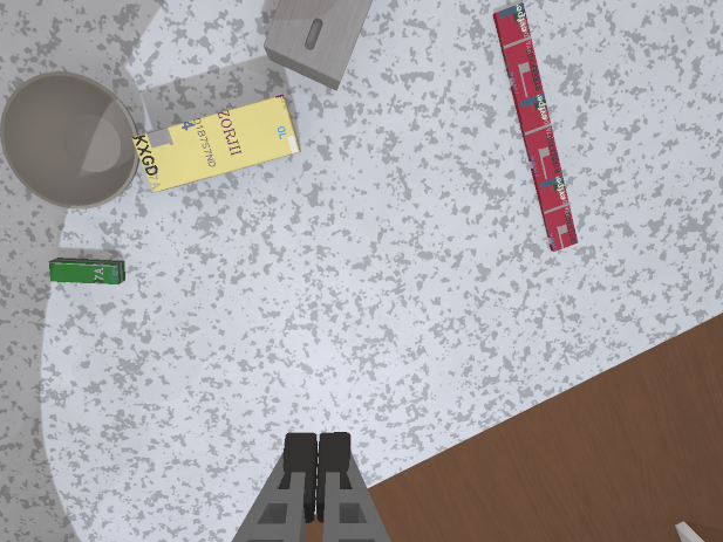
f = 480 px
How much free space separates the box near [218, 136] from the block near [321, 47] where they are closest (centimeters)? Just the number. 2.3
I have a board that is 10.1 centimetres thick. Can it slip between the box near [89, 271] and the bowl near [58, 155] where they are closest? no
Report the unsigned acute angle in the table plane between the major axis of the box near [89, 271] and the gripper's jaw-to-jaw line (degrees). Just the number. 4
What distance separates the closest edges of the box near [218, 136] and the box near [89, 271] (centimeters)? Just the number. 7.3
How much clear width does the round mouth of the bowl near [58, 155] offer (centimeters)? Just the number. 8.6
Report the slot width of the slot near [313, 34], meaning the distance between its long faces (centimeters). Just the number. 0.7
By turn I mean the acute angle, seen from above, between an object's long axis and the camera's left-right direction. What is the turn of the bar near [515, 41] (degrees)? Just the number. 71
